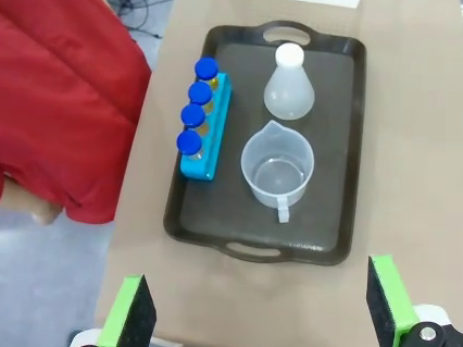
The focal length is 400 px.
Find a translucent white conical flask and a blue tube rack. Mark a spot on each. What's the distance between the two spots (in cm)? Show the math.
Translucent white conical flask: at (288, 95), depth: about 58.8 cm
Blue tube rack: at (199, 170), depth: about 58.9 cm
Gap across the image: about 17.6 cm
Depth gap = 58.9 - 58.8 = 0.1 cm
Distance = sqrt(gap across the image^2 + depth gap^2) = sqrt(17.6^2 + 0.1^2) = 17.6 cm
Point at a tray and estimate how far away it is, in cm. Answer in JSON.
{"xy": [217, 214], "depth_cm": 62.1}
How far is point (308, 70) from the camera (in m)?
0.670
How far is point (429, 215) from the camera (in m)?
0.572
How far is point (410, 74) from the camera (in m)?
0.643
